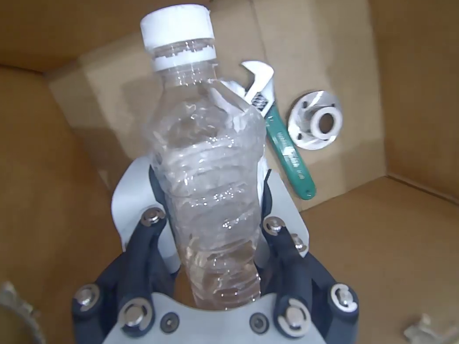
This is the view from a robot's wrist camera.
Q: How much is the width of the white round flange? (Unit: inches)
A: 2.1 inches
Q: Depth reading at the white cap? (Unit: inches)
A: 3.2 inches
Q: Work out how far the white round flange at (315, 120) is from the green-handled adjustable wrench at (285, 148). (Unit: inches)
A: 1.4 inches
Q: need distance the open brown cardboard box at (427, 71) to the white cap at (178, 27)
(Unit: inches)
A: 8.1 inches
